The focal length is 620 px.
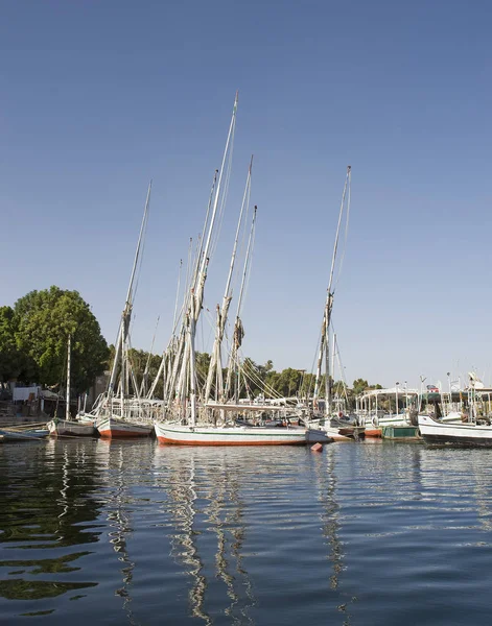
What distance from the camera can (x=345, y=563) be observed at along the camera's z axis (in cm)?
1033

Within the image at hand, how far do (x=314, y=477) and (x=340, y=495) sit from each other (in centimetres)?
578

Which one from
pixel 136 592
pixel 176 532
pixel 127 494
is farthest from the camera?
pixel 127 494

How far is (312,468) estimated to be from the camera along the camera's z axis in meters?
29.2

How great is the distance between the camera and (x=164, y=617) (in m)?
7.56

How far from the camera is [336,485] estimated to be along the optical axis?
72.7 feet

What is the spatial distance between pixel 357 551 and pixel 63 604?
5.53m

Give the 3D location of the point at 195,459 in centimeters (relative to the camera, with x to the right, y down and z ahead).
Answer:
(-280, 819, 3484)

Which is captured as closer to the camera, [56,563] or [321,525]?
[56,563]

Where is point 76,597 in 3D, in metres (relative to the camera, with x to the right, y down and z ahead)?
(-2.26, 3.80, 8.33)

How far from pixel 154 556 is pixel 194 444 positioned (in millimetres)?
38878

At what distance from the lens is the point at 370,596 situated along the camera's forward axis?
27.9 ft

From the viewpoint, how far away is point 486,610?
7926mm

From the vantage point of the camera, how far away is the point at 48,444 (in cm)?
4941

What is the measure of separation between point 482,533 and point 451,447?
41169 mm

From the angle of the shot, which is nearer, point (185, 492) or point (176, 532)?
point (176, 532)

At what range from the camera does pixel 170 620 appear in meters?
7.45

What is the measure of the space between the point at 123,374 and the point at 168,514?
57800mm

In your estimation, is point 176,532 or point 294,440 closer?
point 176,532

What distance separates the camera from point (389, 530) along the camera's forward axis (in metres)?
13.6

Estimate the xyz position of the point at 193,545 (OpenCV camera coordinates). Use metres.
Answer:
(-0.98, 4.34, 11.66)

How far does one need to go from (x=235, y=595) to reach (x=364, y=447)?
44538mm

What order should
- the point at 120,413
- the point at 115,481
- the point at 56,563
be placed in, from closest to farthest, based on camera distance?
the point at 56,563, the point at 115,481, the point at 120,413
